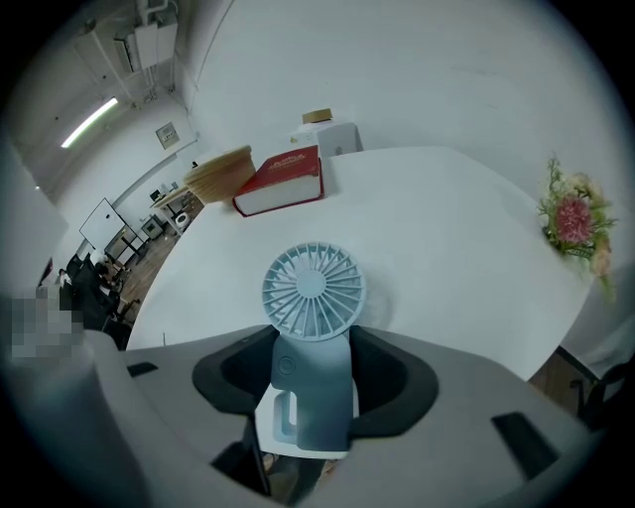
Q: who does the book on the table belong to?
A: can't tell from the photo
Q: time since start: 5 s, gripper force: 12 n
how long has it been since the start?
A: 5 s
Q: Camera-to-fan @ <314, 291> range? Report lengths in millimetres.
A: 99 millimetres
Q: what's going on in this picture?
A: a gripper is holding a light blue handheld fan over a white table, with a thick red book, a tan container and some flowers around it.
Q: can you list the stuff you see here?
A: handheld fan, red book, tan container, flowers, white table, whiteboard
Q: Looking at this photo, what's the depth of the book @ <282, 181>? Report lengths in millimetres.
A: 253 millimetres
